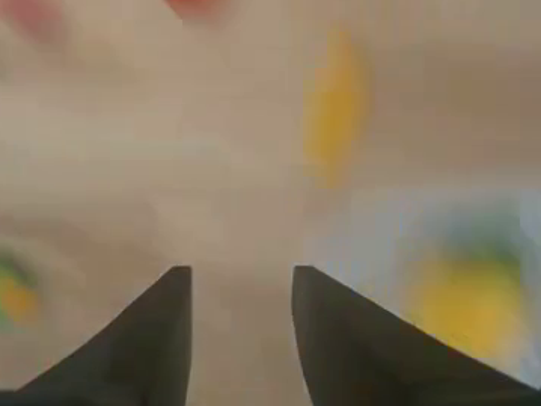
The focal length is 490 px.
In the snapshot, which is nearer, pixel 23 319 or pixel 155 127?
pixel 155 127

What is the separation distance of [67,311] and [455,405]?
364 millimetres

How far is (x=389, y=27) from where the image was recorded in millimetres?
250

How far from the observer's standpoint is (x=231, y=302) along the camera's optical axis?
0.313 m

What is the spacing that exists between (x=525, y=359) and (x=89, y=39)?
310 mm

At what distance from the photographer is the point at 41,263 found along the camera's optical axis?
0.365m

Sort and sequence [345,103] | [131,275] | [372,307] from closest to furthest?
[372,307] → [345,103] → [131,275]

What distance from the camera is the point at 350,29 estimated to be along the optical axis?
0.841ft

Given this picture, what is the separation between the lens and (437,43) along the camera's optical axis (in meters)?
0.245

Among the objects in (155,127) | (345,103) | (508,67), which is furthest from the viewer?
(155,127)

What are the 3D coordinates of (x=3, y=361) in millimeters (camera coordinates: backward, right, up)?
(-408, -238, -142)

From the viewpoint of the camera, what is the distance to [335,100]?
10.47 inches

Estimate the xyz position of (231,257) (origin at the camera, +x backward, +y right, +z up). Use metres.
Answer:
(-0.306, -0.025, -0.034)

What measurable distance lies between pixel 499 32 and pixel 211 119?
15.2 cm

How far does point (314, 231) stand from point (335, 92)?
7.8 cm

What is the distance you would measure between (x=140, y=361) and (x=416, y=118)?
0.221 meters

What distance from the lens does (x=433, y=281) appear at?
10.55 inches

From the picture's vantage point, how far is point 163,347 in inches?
2.65

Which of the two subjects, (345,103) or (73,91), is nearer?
(345,103)

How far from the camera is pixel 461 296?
0.870 ft

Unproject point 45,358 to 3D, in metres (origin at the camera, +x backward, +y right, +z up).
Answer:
(-0.387, -0.187, -0.130)

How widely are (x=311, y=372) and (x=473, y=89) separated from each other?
192 mm
